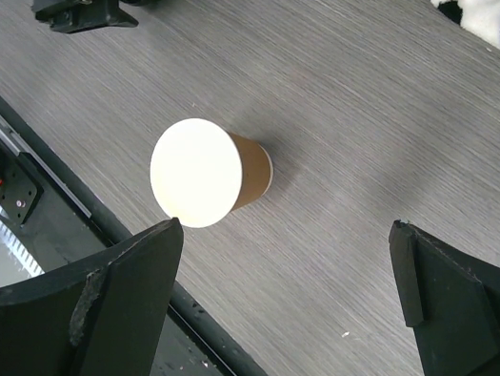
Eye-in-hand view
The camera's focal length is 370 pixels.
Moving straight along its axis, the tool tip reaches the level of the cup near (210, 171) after 11.7cm.
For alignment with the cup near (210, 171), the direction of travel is left.
